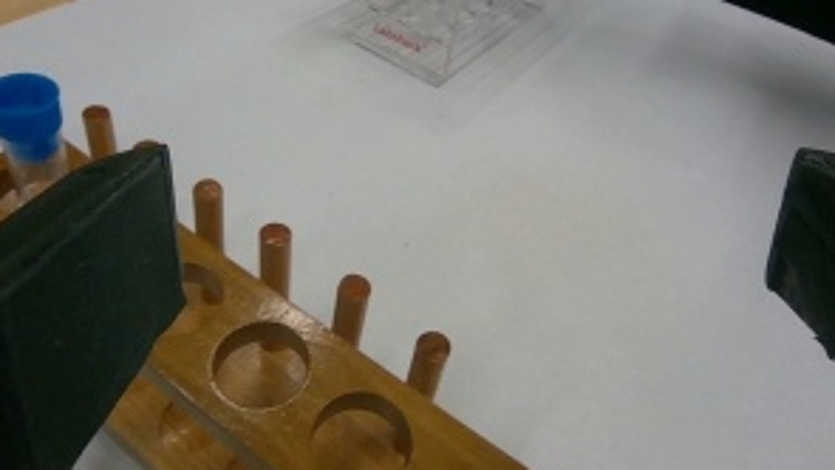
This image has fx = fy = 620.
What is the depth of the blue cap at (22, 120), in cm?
15.9
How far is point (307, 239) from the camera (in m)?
0.287
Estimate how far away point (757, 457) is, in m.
0.237
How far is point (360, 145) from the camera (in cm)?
34.1
